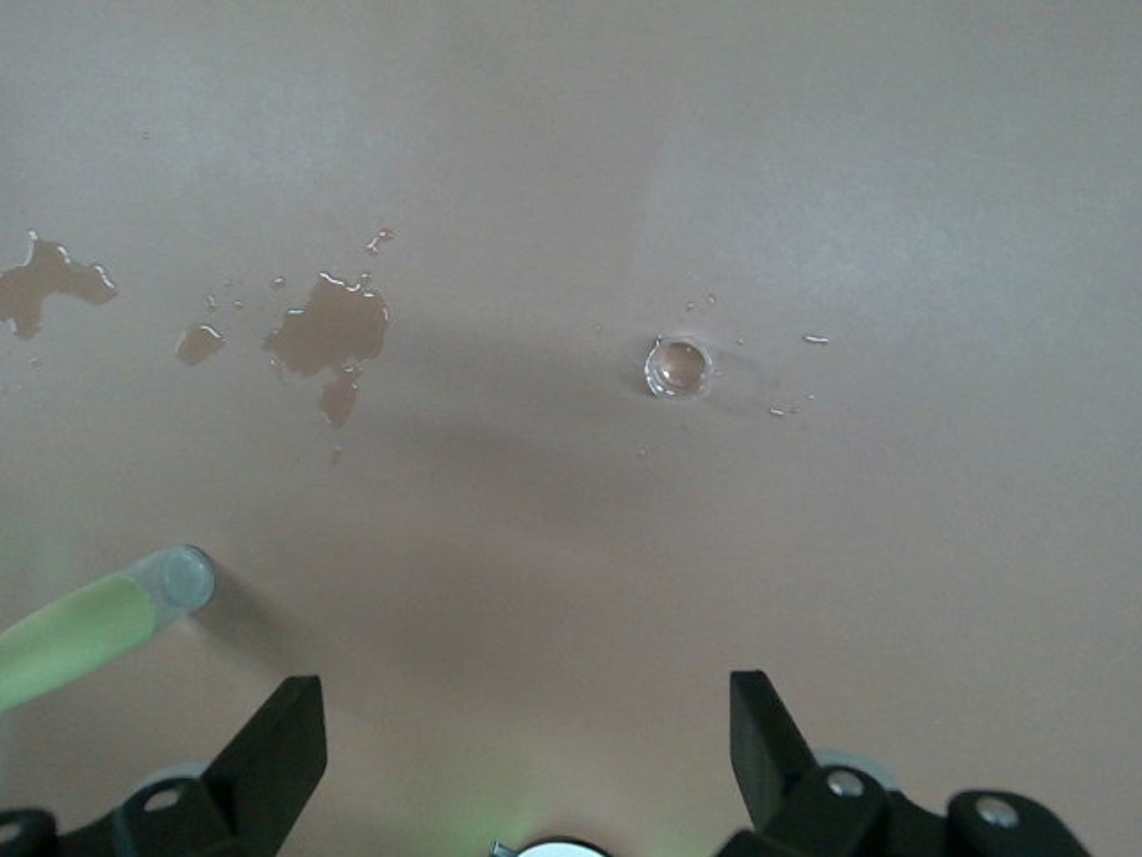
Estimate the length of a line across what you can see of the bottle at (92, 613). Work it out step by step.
True size ≈ 7.0 cm
Edges: (80, 588), (115, 658)
Size in pixels = √((115 - 80)² + (658 - 588)²) = 78 px
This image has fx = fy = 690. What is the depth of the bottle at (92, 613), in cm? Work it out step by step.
Distance = focal length × true size / size in pixels = 690 × 7.0 / 78 = 61.9 cm
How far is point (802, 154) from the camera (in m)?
0.534
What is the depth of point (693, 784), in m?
0.654
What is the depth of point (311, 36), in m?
0.592
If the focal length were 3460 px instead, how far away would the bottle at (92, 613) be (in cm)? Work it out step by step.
Distance = focal length × true size / size in pixels = 3460 × 7.0 / 78 = 310.5 cm
